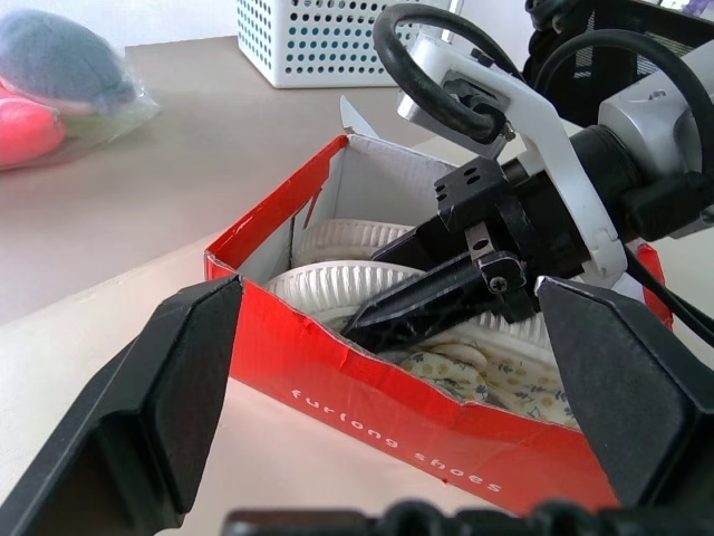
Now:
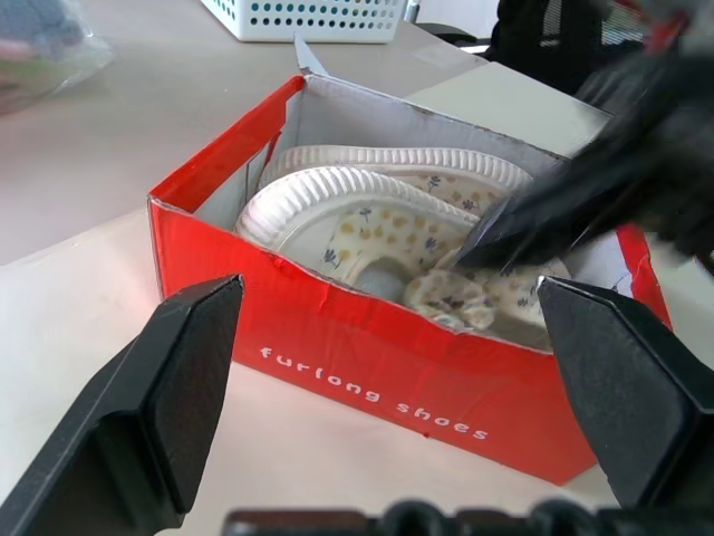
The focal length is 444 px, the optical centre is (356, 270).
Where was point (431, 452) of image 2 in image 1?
[448, 493]
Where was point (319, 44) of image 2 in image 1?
[348, 88]
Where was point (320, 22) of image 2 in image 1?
[350, 69]
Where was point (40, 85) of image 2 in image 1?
[97, 137]
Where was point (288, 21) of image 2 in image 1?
[320, 69]
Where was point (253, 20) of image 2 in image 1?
[288, 69]
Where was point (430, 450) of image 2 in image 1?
[447, 490]
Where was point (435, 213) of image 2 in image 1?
moved
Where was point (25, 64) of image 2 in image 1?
[85, 120]
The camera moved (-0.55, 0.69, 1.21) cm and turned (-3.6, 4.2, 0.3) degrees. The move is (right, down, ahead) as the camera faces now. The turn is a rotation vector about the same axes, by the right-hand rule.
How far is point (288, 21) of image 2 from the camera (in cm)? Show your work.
Same point in image 1: (320, 69)
Lens distortion: small
Without the rotation = (320, 69) rotated by (3.6, -4.2, -0.3) degrees = (284, 33)
Parallax in y = 33 - 21 = 12 px
Pixels from centre = 33 - 270 = -237 px
Depth = (focal length * move down - pixels from centre * move ahead) / parallax = (444 * 0.69 - (-237) * 1.21) / 12 = (306.36 - (-286.77)) / 12 = 593.13 / 12 = 49.4 cm
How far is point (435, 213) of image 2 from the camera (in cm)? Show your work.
Same point in image 1: it moved, so can't triangulate
Depth ≈ 19.9 cm
